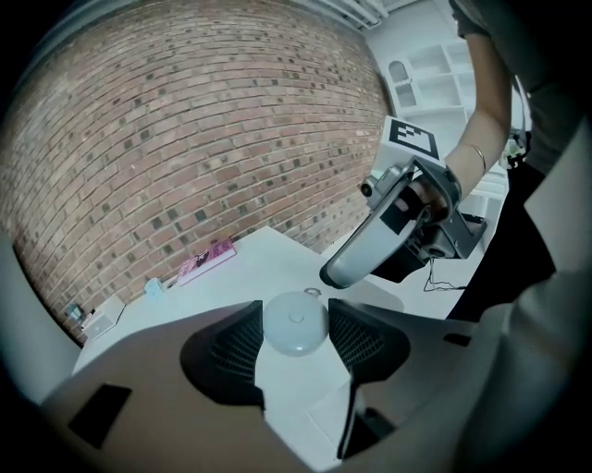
Range to pixel [356, 217]? The range from the camera to pixel [356, 217] is 44.1 inches.
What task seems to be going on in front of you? Handling a round white object with grippers
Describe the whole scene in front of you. A round, whitish object sits between two black gripper fingers above a white table. On the right, a person's arm holds another gripper device with a black-and-white marker on it. A brick wall fills much of the background, with white shelves at the upper right and a pink item near the table's far edge.
Who's farther from the camera here, the point at [294, 324] or pixel [257, 182]? Of the point at [294, 324] and pixel [257, 182], the one farther from the camera is pixel [257, 182].
pixel [276, 359] or pixel [302, 167] nearer to camera Depth-wise, of pixel [276, 359] and pixel [302, 167], the nearer is pixel [276, 359].
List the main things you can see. Brick wall, white table, round white object, gripper device, person's arm, pink item, shelves
Compute the norm of the vector from the point at [294, 324] to pixel [356, 217]. Going straight from the point at [294, 324] to pixel [356, 217] covers 46.3 inches.
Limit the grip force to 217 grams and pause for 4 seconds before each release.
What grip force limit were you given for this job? The grip force limit is 217 grams.
